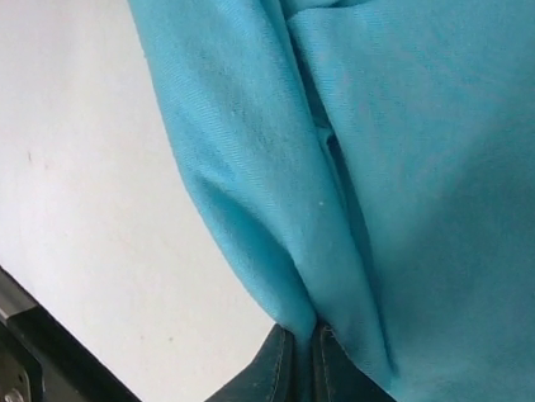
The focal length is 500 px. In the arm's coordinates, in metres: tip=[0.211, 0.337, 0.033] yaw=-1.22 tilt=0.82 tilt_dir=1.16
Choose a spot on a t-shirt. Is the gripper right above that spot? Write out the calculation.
T-shirt: at (468, 160)
Spot straight below the gripper: (337, 308)
Error right in the image: about 0.038 m
Error up in the image: about 0.051 m
Image right, in the arm's axes = (cos(yaw), sin(yaw)) = (cos(-1.22), sin(-1.22)) = (0.344, -0.939)
Image up, in the arm's axes = (-sin(yaw), cos(yaw)) = (0.939, 0.344)
Move = error right * image right + error up * image up = 0.038 * (0.344, -0.939) + 0.051 * (0.939, 0.344) = (0.061, -0.018) m
Goal = tip + move = (0.211, 0.337) + (0.061, -0.018) = (0.272, 0.319) m
Length of the move = sqrt(0.061^2 + (-0.018)^2) = 0.064 m
Lined up (within 0.02 m)? 0.064 >= 0.02, so no
